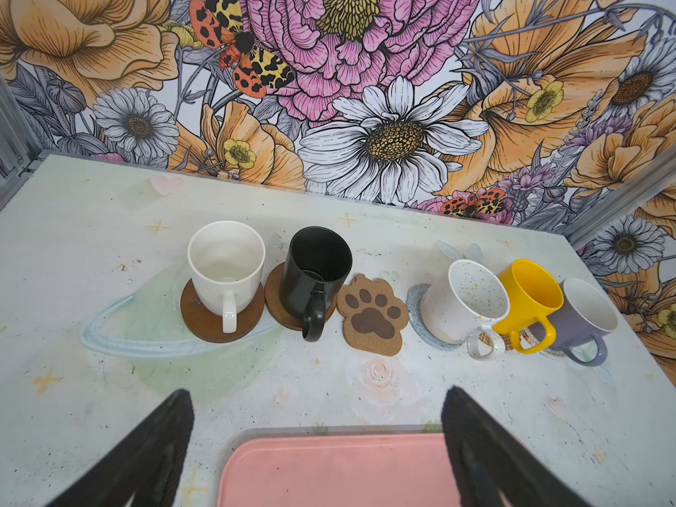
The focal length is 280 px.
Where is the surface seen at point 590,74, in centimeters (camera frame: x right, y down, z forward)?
(40.4, -27.1, 47.9)

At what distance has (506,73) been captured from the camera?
0.464 metres

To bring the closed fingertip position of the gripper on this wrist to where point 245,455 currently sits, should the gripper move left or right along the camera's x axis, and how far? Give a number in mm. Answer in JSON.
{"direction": "left", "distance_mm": 92}

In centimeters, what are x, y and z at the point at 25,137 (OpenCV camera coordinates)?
(-52.4, -18.0, 43.5)

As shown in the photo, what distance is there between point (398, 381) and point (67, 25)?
2.086ft

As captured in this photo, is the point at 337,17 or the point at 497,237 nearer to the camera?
the point at 337,17

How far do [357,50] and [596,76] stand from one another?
396mm

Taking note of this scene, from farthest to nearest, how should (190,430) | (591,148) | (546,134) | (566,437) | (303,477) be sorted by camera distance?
(591,148), (546,134), (566,437), (303,477), (190,430)

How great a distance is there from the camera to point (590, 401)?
1.577 ft

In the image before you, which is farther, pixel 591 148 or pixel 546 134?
pixel 591 148

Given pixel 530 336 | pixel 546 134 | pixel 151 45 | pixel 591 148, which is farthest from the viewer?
pixel 591 148

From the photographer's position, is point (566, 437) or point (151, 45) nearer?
point (151, 45)

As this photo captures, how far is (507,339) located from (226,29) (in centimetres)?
61.6

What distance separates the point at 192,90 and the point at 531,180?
0.688 m

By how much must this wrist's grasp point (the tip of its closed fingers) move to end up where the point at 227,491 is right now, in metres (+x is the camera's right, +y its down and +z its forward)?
(-0.102, 0.170, 0.184)

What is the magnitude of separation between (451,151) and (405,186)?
4.22 inches

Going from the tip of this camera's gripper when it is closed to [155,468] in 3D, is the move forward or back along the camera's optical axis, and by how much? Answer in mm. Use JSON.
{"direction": "back", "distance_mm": 21}

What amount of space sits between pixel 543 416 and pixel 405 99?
19.53 inches

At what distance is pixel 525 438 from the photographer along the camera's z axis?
1.351ft

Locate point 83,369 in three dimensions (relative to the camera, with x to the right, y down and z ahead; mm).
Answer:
(-280, 120, 299)

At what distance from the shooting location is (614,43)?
0.450 m

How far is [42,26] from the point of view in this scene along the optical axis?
34.5cm

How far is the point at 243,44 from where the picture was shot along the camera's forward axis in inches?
15.38

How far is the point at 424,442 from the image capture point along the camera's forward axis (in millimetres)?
364

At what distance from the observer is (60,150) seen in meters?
0.474

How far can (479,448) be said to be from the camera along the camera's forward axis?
80 mm

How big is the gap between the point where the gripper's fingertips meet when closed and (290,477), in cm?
27.2
